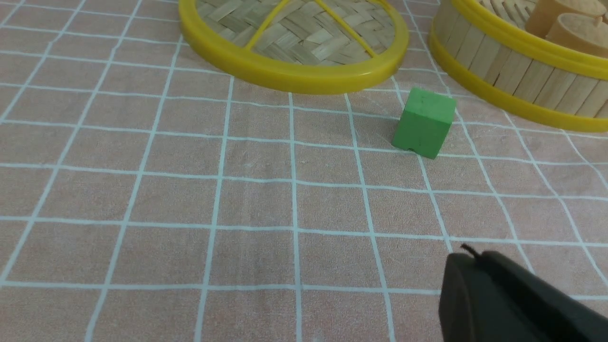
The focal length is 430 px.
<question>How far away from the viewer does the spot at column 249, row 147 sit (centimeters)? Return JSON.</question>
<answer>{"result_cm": 30.3}</answer>
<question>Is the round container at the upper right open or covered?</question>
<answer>The container is open, and brown objects are visible inside it.</answer>
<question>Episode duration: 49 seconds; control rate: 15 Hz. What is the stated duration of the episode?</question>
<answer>The stated duration of the episode is 49 seconds.</answer>
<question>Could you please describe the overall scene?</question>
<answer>The scene shows a brownish surface with a grid of pale lines, viewed from above at an angle. A round woven object with a yellow rim and a round slatted container with yellow bands are partly visible at the top, and a small green block sits below them. A dark part, probably belonging to the gripper, appears at the lower right.</answer>
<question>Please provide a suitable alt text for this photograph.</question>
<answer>A green block rests on a checked surface near a bamboo steamer and its woven lid.</answer>
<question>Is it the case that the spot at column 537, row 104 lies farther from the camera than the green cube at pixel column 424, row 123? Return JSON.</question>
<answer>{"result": true}</answer>
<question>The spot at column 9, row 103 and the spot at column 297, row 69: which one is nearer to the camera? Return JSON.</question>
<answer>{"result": "spot at column 9, row 103"}</answer>
